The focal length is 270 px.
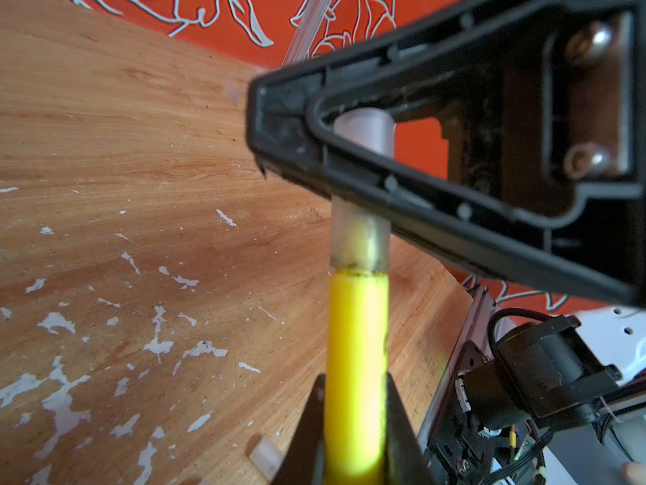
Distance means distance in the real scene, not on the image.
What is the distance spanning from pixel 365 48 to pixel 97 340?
0.771 feet

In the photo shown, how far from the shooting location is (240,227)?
32.4 cm

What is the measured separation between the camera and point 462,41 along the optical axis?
0.167ft

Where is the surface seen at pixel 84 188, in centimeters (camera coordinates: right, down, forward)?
(-20.8, -4.5, 25.9)

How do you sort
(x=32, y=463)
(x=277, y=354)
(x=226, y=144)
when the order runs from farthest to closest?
1. (x=226, y=144)
2. (x=277, y=354)
3. (x=32, y=463)

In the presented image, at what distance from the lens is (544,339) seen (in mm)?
250

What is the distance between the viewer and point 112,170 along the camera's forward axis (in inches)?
11.20

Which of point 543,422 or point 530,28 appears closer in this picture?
point 530,28

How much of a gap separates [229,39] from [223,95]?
0.741 ft

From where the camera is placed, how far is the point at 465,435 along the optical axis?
0.29 metres

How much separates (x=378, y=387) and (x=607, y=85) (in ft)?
0.24

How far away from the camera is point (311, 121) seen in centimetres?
5.6

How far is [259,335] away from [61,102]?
1.003ft

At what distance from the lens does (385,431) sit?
2.53 inches

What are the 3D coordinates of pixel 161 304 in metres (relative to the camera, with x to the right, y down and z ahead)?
(-0.127, 0.046, 0.232)

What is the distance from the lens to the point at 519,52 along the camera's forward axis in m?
0.06

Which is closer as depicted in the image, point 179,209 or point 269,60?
point 179,209

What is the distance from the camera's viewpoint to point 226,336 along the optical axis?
0.790ft

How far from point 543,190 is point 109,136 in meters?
0.39

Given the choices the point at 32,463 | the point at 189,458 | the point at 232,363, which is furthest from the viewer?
the point at 232,363

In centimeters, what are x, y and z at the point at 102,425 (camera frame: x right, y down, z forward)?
(-12.7, 9.9, 17.5)

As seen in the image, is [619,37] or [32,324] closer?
[619,37]
